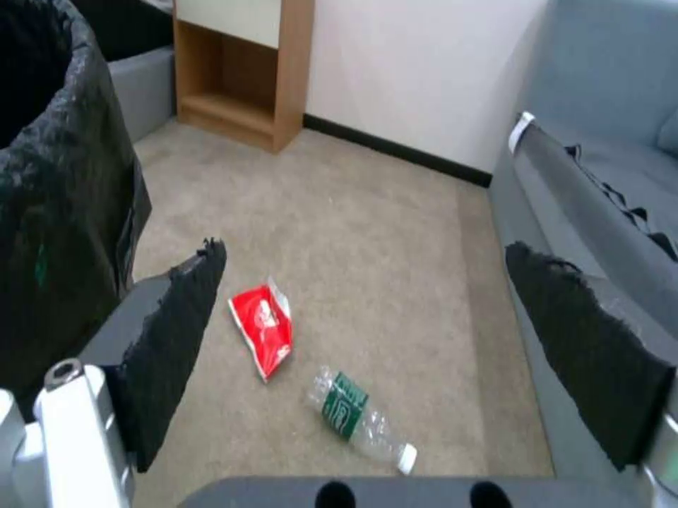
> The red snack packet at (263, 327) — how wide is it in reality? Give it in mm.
The red snack packet at (263, 327): about 87 mm.
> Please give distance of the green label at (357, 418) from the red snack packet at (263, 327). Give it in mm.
Estimated: 211 mm.
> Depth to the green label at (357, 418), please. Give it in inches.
The camera is 20.6 in from the green label at (357, 418).
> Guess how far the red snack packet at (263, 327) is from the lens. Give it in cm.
The red snack packet at (263, 327) sits about 61.9 cm away.
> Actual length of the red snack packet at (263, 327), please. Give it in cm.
I'd guess 14.6 cm.
